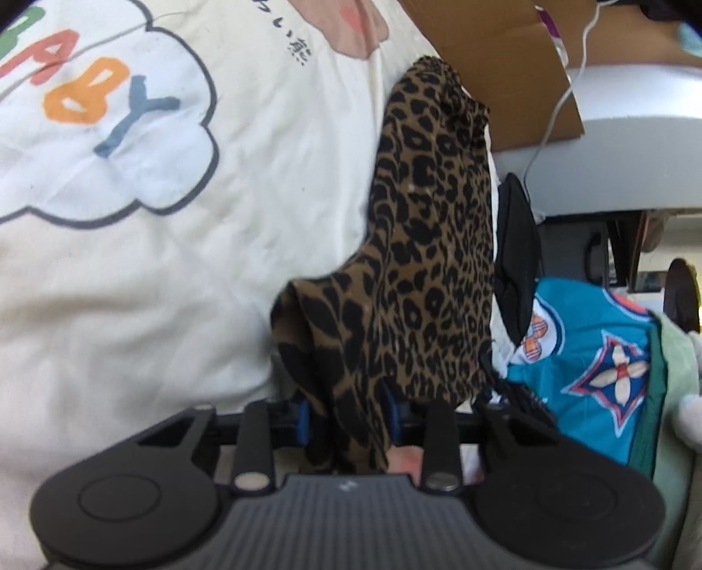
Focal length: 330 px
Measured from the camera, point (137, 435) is 2.8 in away.
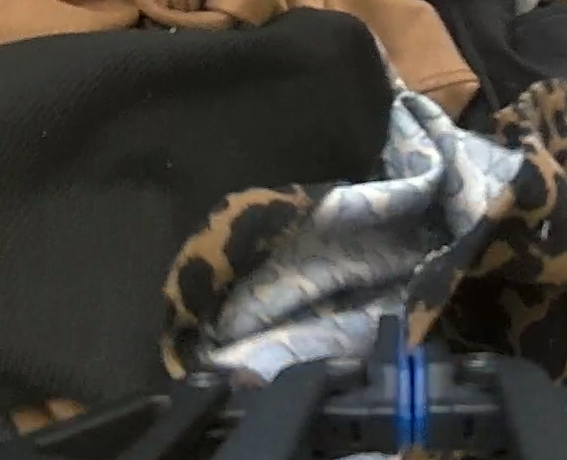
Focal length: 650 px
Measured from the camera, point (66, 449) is 3.1 in away.
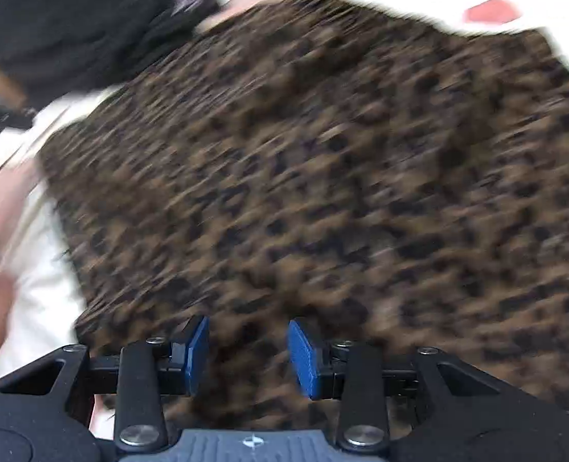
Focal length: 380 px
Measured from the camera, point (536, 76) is 9.3 in away.
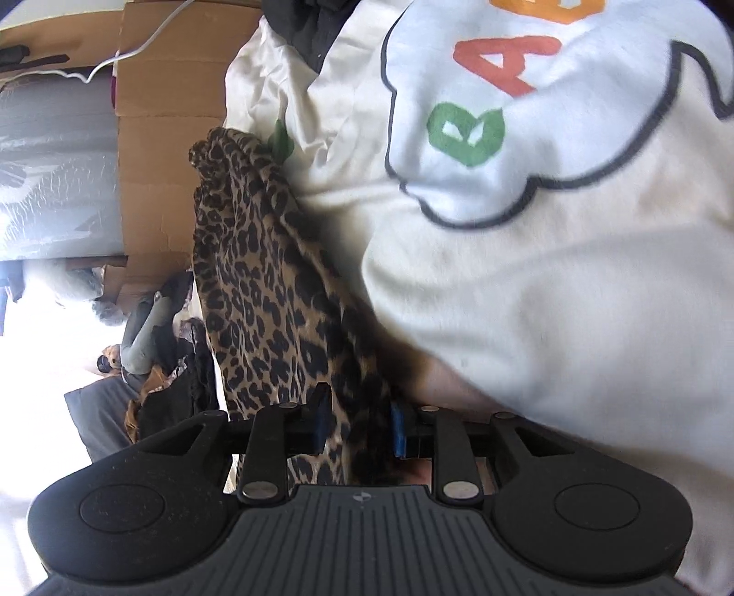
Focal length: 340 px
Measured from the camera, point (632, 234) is 2.7 in away.
